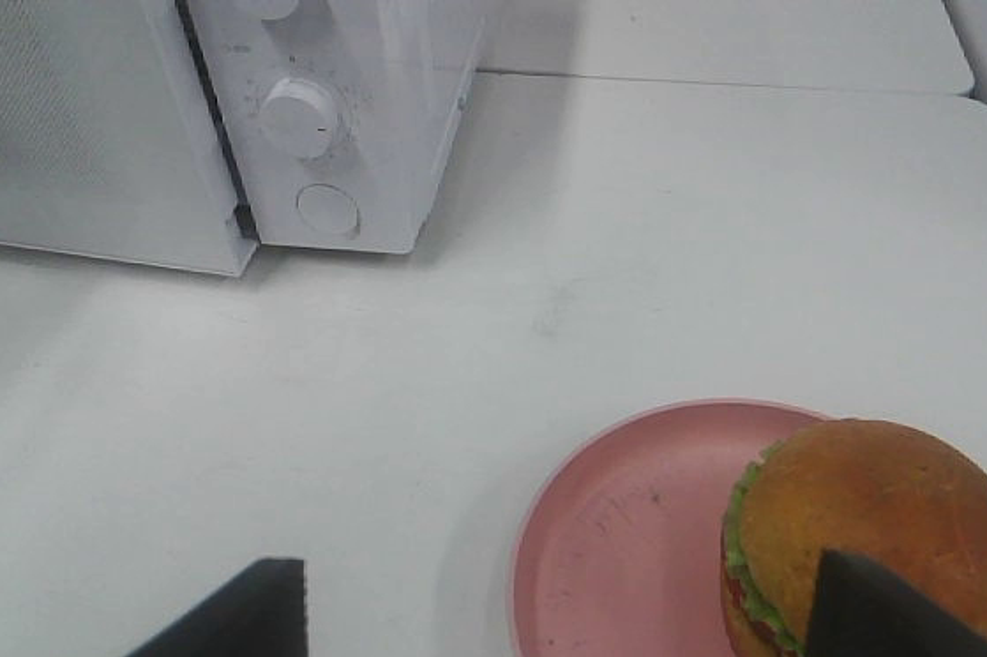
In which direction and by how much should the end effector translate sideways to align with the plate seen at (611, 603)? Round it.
right 3 cm

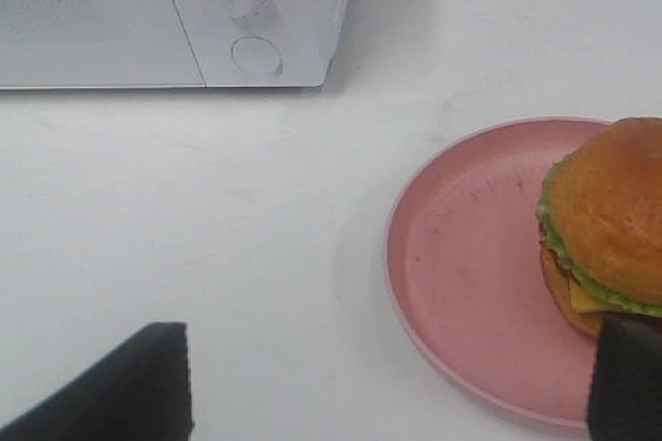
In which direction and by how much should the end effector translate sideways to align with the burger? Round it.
right 12 cm

